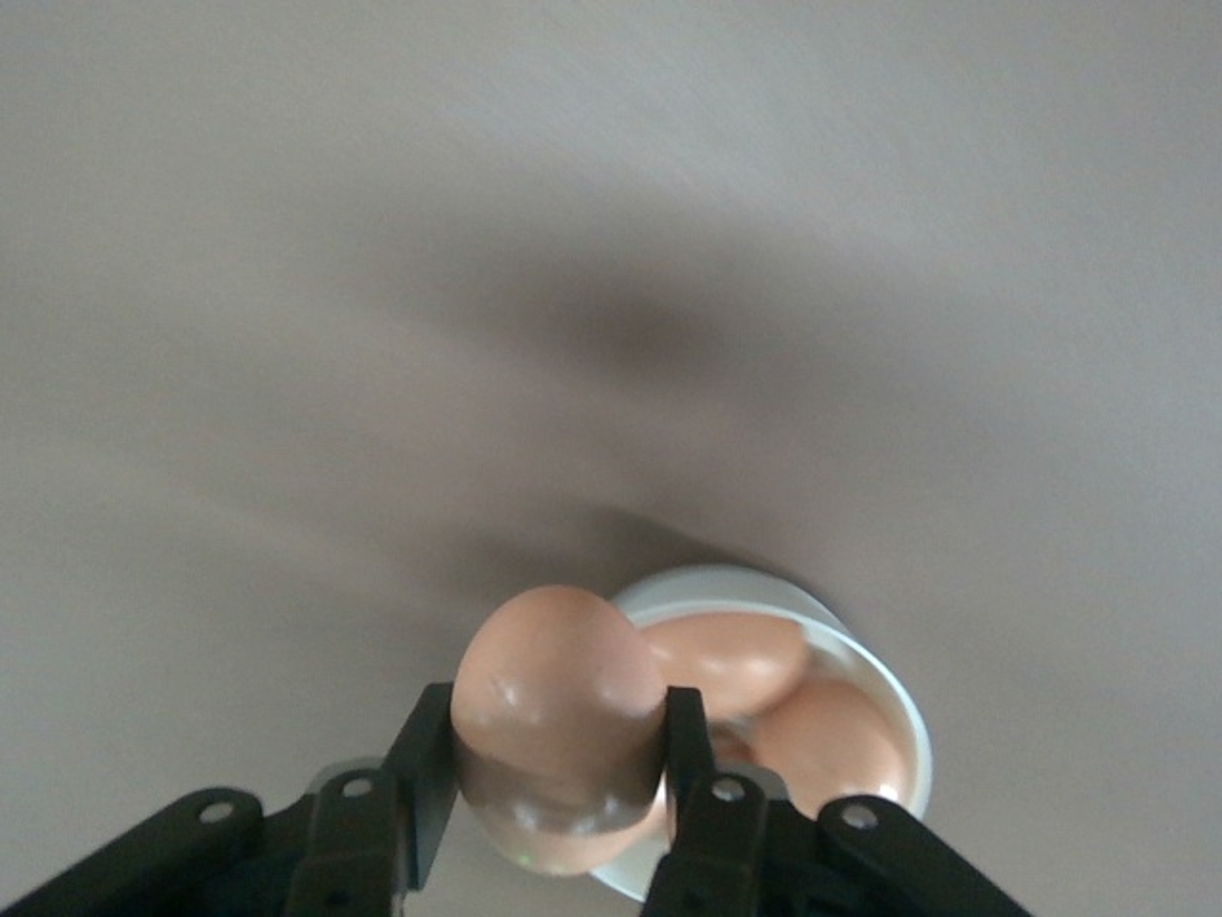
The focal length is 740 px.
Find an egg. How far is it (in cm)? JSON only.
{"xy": [558, 707], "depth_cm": 13.6}
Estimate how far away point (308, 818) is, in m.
0.112
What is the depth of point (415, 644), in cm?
26.7
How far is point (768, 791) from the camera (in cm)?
12.3
